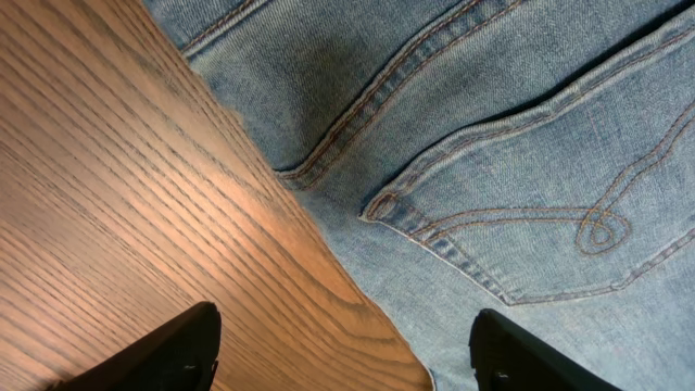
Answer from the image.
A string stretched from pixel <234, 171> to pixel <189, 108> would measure 1.3 in.
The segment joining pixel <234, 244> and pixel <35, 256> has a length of 4.2 in.
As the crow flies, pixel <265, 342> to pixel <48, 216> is 5.5 in.
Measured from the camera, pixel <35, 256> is 7.4 in away.
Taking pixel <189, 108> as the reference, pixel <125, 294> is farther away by 1.9 in.
